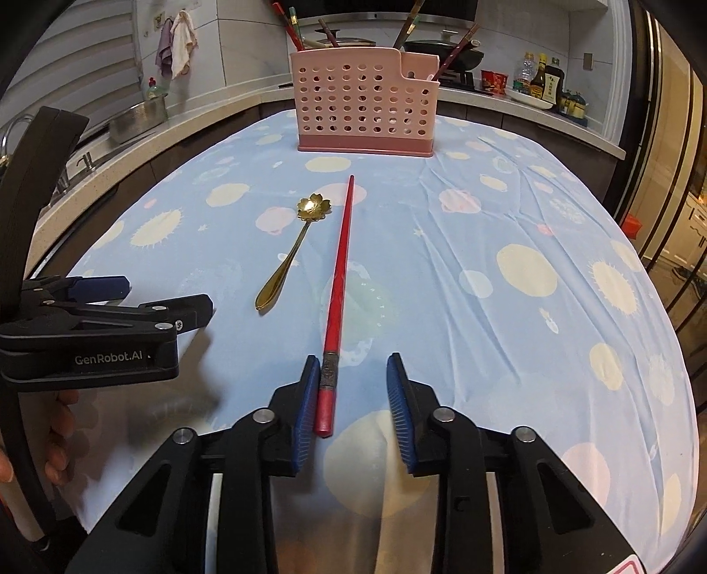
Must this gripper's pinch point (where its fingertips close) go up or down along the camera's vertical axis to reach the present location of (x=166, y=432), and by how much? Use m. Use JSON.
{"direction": "down", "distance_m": 0.031}

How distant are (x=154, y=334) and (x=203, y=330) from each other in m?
0.070

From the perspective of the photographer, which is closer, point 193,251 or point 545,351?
point 545,351

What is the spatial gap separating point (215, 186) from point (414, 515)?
0.343 metres

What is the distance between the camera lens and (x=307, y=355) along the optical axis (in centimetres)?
13.1

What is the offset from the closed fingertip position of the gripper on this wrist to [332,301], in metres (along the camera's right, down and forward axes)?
(-0.013, -0.034, 0.023)

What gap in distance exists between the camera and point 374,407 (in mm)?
113

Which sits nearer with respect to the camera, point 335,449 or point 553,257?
point 335,449

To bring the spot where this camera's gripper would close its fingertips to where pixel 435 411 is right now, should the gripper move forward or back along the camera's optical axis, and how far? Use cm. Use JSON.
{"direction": "back", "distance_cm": 4.9}

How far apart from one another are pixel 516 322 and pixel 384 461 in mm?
107

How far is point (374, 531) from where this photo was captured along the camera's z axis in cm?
7.6

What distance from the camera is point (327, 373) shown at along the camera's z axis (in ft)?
0.399

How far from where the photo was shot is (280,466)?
64mm

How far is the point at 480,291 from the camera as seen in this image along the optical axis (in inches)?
6.18

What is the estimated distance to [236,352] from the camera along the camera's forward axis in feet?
0.433

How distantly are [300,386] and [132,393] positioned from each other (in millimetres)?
110

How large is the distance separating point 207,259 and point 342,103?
24.8 cm

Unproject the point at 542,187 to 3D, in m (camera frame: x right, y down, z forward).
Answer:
(0.241, -0.141, 0.272)

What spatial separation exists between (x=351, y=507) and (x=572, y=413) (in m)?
0.117

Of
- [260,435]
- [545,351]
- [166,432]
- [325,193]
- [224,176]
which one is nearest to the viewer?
[260,435]

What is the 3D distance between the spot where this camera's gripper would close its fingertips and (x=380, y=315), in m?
0.034

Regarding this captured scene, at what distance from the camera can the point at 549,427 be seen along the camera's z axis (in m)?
0.097

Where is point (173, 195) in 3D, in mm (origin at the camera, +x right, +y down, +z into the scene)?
(-227, -127, 272)

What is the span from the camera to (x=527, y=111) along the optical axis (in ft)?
1.860

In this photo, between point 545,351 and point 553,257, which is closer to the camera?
point 545,351

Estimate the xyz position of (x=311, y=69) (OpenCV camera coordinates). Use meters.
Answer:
(-0.054, -0.276, 0.245)

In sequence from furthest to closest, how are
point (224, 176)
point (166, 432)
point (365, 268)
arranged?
point (224, 176) → point (365, 268) → point (166, 432)
